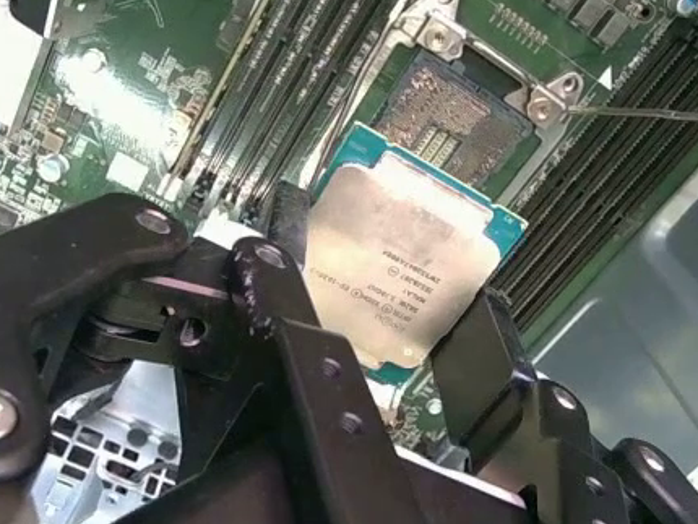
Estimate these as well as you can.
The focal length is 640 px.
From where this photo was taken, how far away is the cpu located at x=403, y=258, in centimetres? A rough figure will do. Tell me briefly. The cpu located at x=403, y=258 appears at a camera distance of 14 cm.
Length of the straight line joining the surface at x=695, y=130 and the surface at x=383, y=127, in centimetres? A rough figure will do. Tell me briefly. Measured point to point, the surface at x=695, y=130 and the surface at x=383, y=127 are 12 cm apart.
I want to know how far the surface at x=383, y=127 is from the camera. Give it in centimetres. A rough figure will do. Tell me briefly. The z-distance from the camera to the surface at x=383, y=127 is 24 cm.
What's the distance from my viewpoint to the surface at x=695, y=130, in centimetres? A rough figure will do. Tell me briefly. Seen from the camera, the surface at x=695, y=130 lies at a depth of 25 cm.
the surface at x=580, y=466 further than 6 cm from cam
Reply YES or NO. YES
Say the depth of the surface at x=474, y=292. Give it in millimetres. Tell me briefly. The surface at x=474, y=292 is at a depth of 147 mm.
